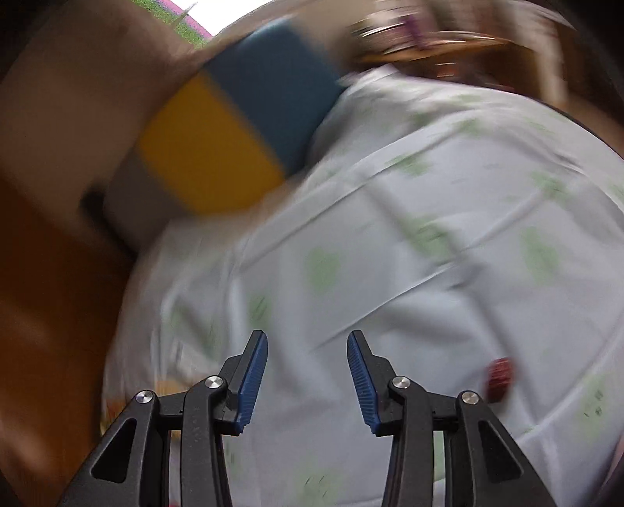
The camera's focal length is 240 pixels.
What's nearer the camera in this picture, the point at (147,244) or the point at (410,129)?
point at (410,129)
Which lies at the greater depth: the point at (445,218) or the point at (409,157)?
point at (409,157)
Could you tell me how far apart the point at (186,254) and the point at (280,461) really are in m? A rough figure will do. Just the number.
0.70
Which would the camera see as farther away: the point at (280,461) or the point at (186,254)?
point at (186,254)
Find the distance between the point at (213,118) and the camera. [m] A rough figure will do. Just the number.
0.66
